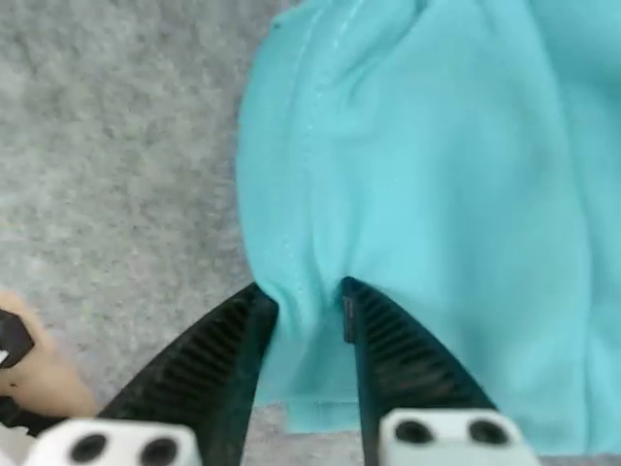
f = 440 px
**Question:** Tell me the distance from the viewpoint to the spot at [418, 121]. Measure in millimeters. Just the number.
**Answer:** 96

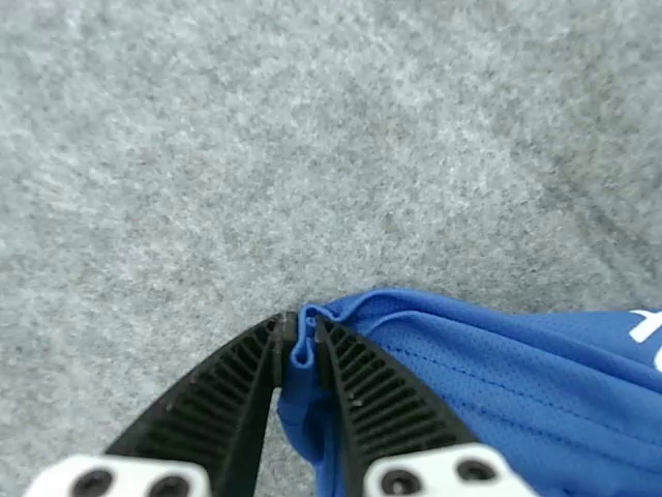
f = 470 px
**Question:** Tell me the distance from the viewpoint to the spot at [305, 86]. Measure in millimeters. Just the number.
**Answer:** 111

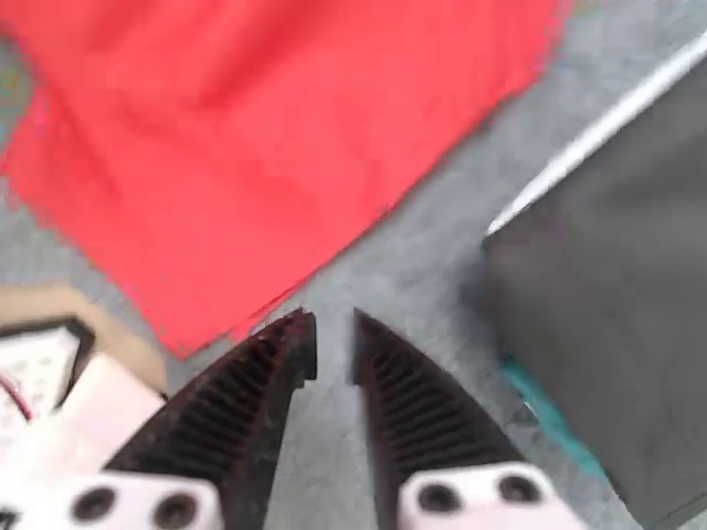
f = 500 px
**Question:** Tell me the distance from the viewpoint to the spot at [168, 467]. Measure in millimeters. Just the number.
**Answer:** 82

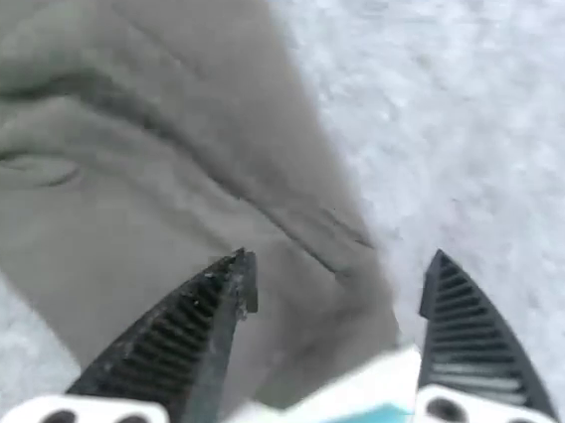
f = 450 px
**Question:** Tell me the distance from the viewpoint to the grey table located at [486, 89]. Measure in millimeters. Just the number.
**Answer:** 165

